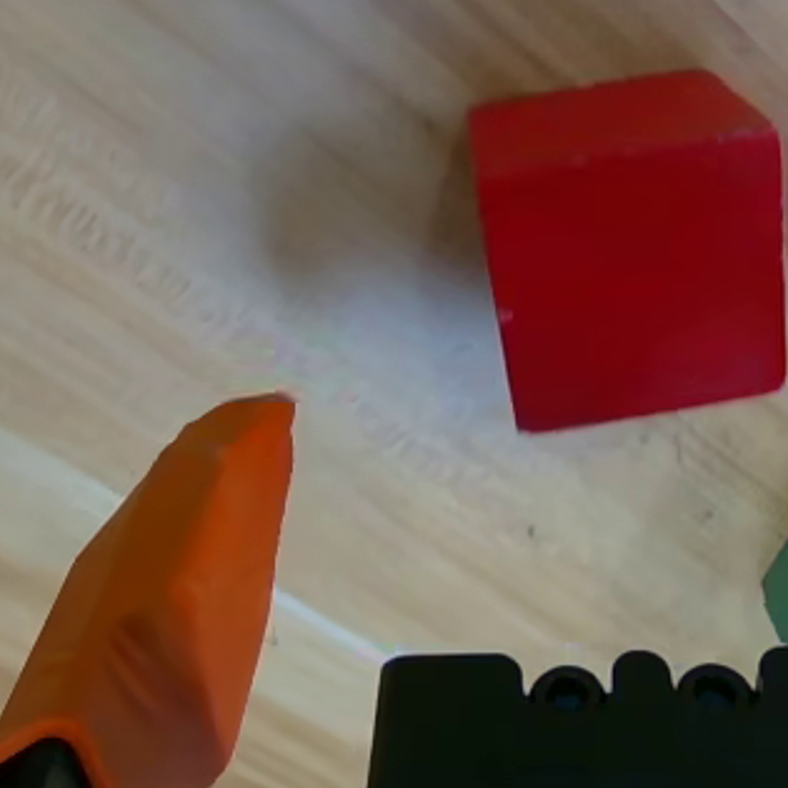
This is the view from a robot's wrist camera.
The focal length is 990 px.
How far is the smooth small red cube located at (634, 246) from me, looking through this camera in cm?

12.9 cm

2 cm: is the smooth small red cube located at (634, 246) wider than that? Yes or no?

Yes

